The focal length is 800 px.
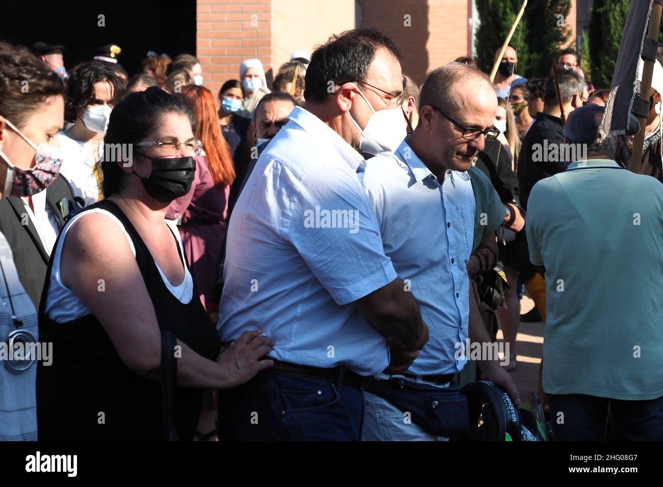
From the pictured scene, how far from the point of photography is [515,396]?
3139 millimetres

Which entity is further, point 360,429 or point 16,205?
point 16,205

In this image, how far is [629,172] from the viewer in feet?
11.3

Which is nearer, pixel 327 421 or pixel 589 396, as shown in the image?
pixel 327 421

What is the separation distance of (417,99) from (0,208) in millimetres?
3417

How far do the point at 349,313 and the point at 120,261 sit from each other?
729 mm

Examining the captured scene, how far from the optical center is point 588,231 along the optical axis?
3387 mm

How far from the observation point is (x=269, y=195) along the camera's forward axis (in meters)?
2.44

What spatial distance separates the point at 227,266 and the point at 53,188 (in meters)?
1.62

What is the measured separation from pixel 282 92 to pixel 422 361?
3.21 metres

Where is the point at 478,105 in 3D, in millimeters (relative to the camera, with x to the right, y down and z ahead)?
(569, -537, 3098)

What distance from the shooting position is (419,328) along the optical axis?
2605mm

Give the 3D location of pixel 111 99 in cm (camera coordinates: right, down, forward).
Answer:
(-146, -96, 532)

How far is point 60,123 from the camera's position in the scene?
2.62 meters

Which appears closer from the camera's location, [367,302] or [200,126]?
[367,302]

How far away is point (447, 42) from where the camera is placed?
19719 millimetres

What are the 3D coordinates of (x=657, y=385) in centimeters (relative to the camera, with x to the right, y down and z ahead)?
(136, 59, 334)

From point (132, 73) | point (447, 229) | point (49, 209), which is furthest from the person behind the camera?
point (132, 73)

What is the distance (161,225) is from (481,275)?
7.67ft

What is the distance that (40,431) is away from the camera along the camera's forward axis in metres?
2.48

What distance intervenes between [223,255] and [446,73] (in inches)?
60.9

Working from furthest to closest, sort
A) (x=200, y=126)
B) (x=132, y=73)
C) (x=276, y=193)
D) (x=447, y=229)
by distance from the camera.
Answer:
(x=132, y=73) → (x=200, y=126) → (x=447, y=229) → (x=276, y=193)

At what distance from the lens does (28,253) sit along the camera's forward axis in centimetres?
318
